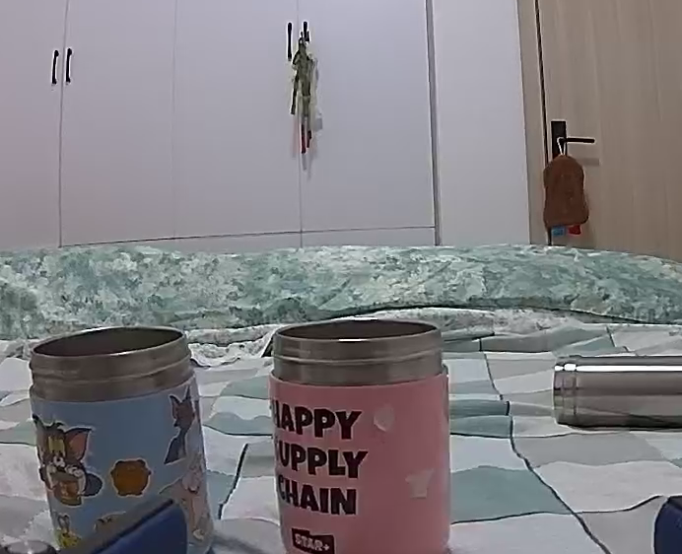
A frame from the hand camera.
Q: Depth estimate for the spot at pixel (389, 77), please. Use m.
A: 2.23 meters.
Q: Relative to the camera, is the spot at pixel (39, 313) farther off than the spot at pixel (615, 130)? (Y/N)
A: N.
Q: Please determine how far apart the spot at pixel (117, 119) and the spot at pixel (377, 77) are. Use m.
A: 0.85 meters.
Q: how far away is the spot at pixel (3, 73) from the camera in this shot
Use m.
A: 2.34 meters.
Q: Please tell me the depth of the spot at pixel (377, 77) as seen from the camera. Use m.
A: 2.23 meters.
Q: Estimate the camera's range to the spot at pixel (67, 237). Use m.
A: 2.32 meters.
